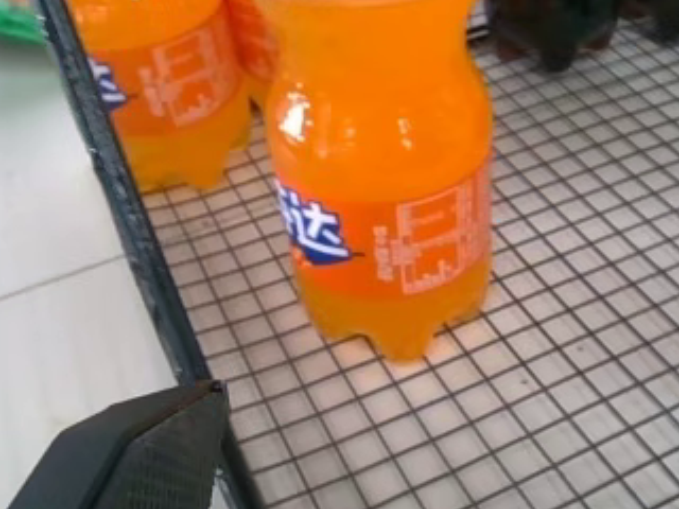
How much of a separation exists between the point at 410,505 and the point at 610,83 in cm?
22.9

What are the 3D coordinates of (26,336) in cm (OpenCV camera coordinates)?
(-10.5, 2.8, 29.4)

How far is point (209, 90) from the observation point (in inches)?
12.50

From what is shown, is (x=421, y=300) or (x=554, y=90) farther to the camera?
(x=554, y=90)

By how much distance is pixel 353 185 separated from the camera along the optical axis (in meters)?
0.216

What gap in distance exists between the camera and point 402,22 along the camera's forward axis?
19.3cm

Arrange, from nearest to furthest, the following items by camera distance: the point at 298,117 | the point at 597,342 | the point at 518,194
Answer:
1. the point at 298,117
2. the point at 597,342
3. the point at 518,194

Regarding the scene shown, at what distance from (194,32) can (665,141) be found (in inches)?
7.43

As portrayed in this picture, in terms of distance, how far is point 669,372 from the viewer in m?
0.246

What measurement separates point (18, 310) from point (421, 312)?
147 mm

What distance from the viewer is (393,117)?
0.208m

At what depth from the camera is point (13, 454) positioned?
0.256 m

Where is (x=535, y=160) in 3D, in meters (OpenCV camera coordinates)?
(0.079, -0.038, 0.336)

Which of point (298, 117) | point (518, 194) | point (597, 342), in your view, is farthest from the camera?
point (518, 194)

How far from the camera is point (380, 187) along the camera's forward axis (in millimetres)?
216

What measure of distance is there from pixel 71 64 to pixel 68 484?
0.067 metres

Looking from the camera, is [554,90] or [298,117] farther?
[554,90]

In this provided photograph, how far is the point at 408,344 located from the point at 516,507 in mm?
60

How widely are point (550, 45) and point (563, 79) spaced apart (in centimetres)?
2.0

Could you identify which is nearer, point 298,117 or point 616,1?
point 298,117

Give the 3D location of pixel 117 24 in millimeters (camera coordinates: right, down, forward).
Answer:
(-71, -75, 289)

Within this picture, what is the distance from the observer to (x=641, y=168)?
325 mm

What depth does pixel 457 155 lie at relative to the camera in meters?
0.219
